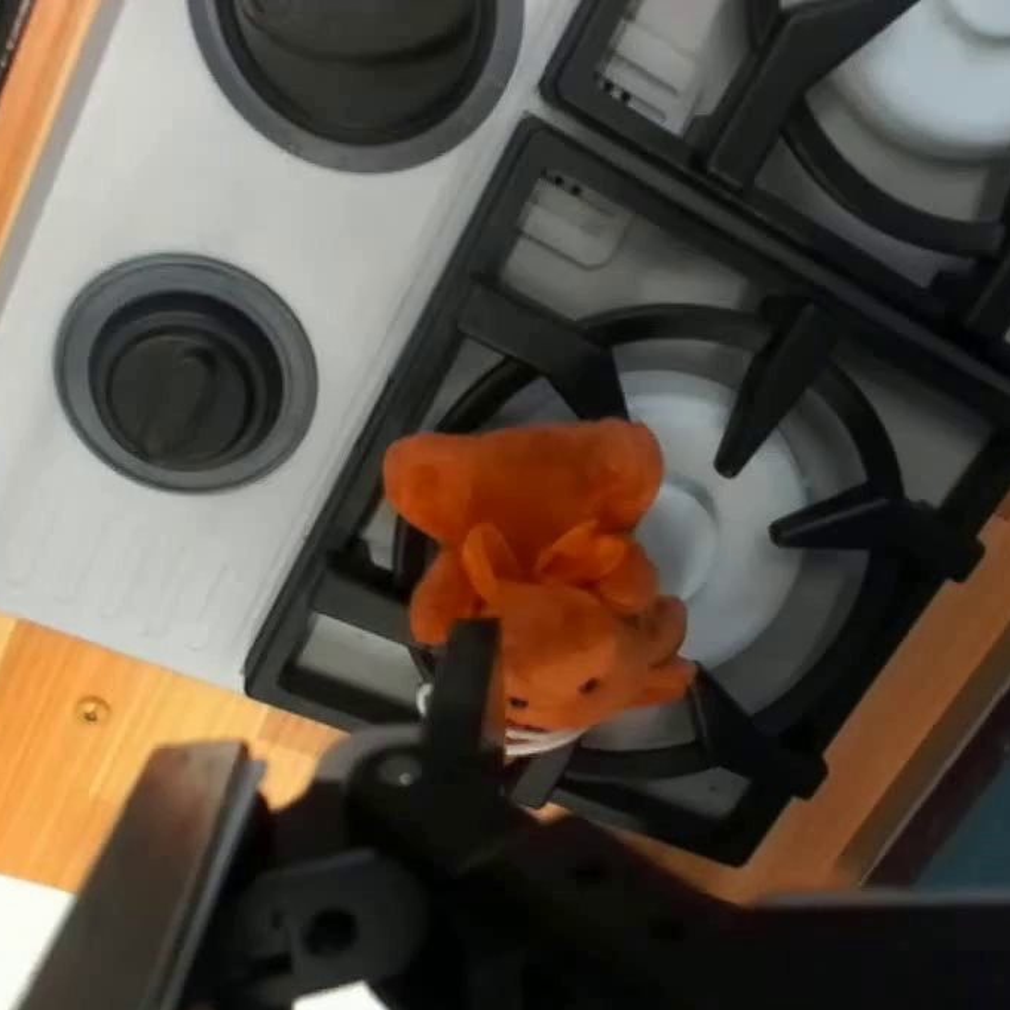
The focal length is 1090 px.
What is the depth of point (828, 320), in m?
0.214
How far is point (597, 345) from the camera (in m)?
0.209
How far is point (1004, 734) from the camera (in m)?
0.285
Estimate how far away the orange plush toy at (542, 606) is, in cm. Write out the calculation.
Physical span ≈ 5.9 cm
Endpoints: (516, 428), (562, 738)
Span in pixels = √((562 - 516)² + (738 - 428)²) = 313 px
Distance = focal length × physical span / span in pixels = 1090 × 5.9 / 313 = 20.5 cm
